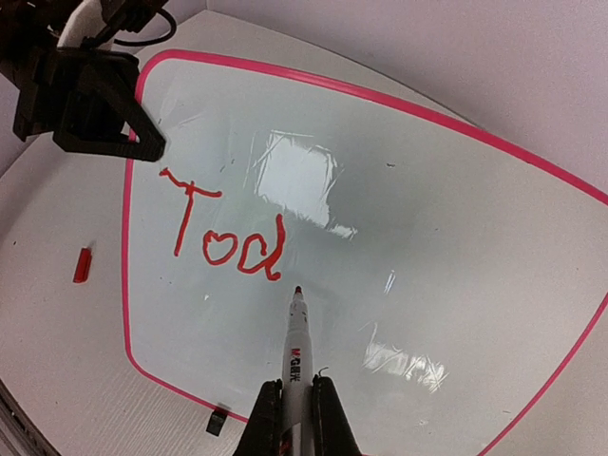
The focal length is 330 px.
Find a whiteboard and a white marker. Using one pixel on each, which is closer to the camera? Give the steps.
Whiteboard: pixel (444, 252), depth: about 18.4 cm
White marker: pixel (296, 441), depth: about 7.1 cm
Compare the depths: 7.1 < 18.4
Closer: white marker
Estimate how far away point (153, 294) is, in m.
0.24
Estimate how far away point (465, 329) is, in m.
0.20
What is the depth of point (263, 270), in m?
0.21
